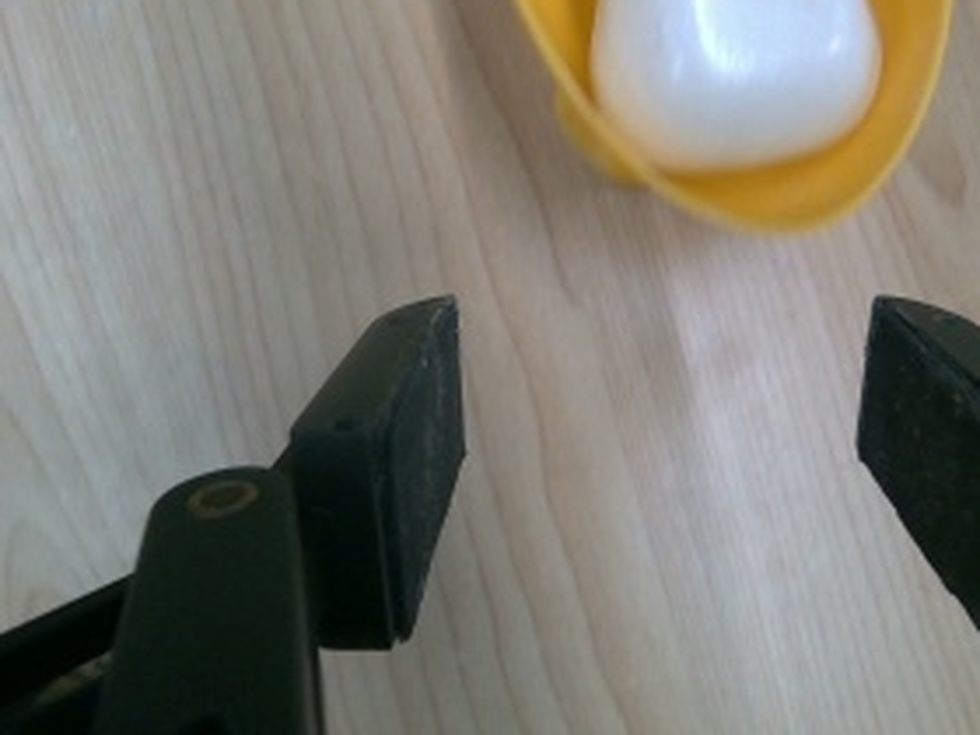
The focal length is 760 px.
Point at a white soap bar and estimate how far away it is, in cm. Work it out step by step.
Pixel: (736, 57)
Edges: (596, 33), (876, 33)
Size in the image = 876 - 596 = 280 px
Real size ≈ 4.9 cm
Depth = focal length × real size / size in the image = 760 × 4.9 / 280 = 13.3 cm
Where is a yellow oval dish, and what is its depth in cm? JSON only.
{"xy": [789, 197], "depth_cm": 13.2}
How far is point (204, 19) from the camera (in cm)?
16.7
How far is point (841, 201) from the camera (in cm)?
12.9
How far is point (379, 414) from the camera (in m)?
0.071
